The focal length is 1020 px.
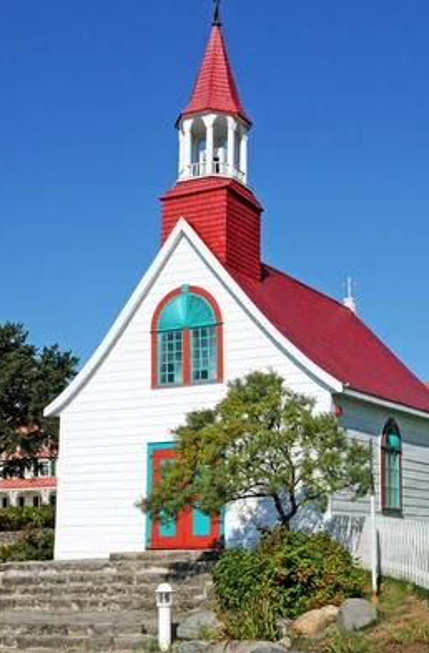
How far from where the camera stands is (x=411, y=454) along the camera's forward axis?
24.5 m

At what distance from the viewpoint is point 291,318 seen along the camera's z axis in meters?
23.9

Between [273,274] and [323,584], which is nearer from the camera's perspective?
[323,584]

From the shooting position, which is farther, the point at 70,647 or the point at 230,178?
the point at 230,178

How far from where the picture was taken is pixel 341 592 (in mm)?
15717

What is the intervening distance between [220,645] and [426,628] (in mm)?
2638

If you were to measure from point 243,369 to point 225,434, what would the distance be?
4.13 metres

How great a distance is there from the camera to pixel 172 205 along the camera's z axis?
80.8 feet

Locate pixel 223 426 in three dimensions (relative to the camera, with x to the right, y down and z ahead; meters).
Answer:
(0.16, 1.77, 18.11)

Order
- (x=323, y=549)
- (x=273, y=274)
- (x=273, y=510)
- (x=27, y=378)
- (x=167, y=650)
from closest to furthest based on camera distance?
(x=167, y=650)
(x=323, y=549)
(x=273, y=510)
(x=273, y=274)
(x=27, y=378)

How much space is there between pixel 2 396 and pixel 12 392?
1.95 feet

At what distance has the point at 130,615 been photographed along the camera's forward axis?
56.4ft

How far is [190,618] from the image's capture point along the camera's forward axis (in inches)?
593

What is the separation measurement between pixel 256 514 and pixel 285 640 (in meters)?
7.68

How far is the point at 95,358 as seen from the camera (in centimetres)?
2390

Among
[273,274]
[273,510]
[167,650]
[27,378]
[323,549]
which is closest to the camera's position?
[167,650]

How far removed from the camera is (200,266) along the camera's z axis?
23.1m

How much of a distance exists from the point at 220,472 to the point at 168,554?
461cm

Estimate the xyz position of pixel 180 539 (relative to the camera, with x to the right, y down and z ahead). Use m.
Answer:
(-0.74, 4.62, 22.02)

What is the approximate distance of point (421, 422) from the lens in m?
25.2

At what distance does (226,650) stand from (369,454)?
6895 millimetres

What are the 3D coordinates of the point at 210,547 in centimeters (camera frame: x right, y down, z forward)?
(-9, 470, 2153)

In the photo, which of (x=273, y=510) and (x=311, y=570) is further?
(x=273, y=510)
